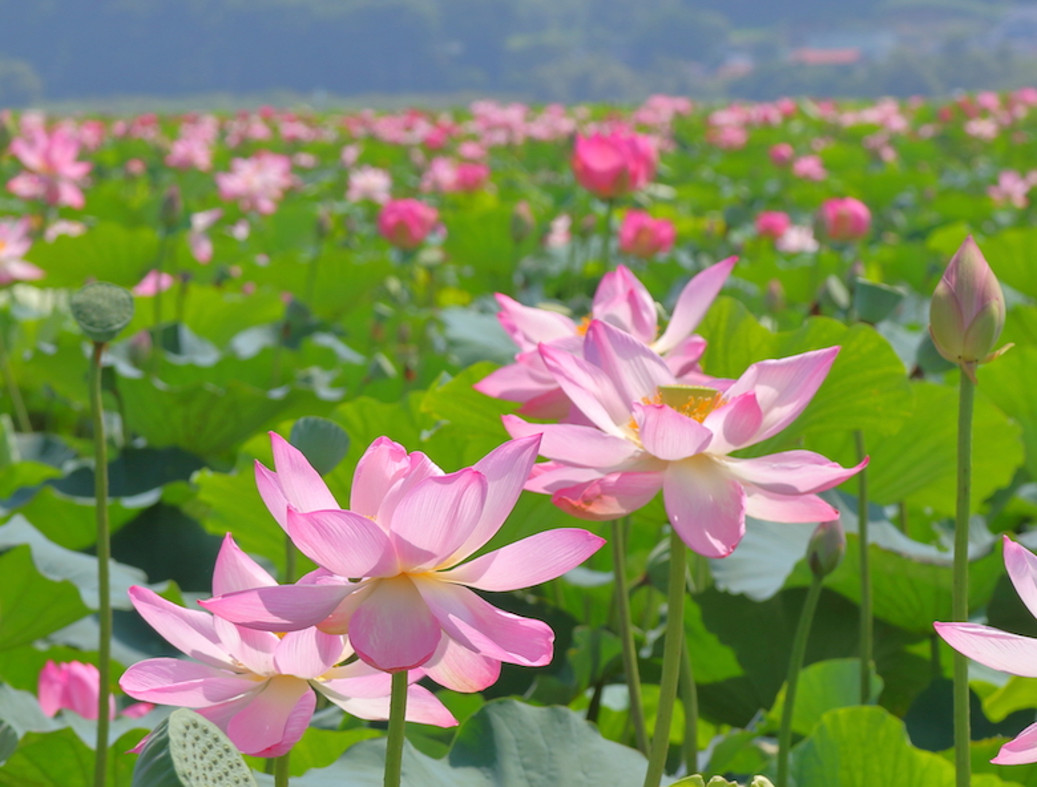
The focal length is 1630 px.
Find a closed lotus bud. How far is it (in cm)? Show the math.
Position in the image: (968, 310)
Edge pixels: (969, 235), (969, 376)
Size in the image = 376 - 235 = 141 px
True size ≈ 8.9 cm
Depth = focal length × true size / size in the image = 1630 × 8.9 / 141 = 102.9 cm
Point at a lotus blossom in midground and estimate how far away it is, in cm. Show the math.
Position in the image: (410, 562)
Edge pixels: (202, 602), (585, 559)
Size in the image = √((585 - 202)² + (602 - 559)²) = 385 px
True size ≈ 20.7 cm
Depth = focal length × true size / size in the image = 1630 × 20.7 / 385 = 87.6 cm
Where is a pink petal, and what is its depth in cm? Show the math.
Position in the image: (527, 561)
Edge pixels: (440, 580), (604, 539)
Size in the image = √((604 - 440)² + (580 - 539)²) = 169 px
True size ≈ 9.1 cm
Depth = focal length × true size / size in the image = 1630 × 9.1 / 169 = 87.8 cm
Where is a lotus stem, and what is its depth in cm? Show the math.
Position in the image: (628, 632)
Edge pixels: (614, 520), (641, 751)
Size in the image = √((641 - 614)² + (751 - 520)²) = 233 px
True size ≈ 18.0 cm
Depth = focal length × true size / size in the image = 1630 × 18.0 / 233 = 125.9 cm
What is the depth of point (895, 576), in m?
1.54
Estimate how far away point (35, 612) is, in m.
1.47
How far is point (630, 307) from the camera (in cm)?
126.6
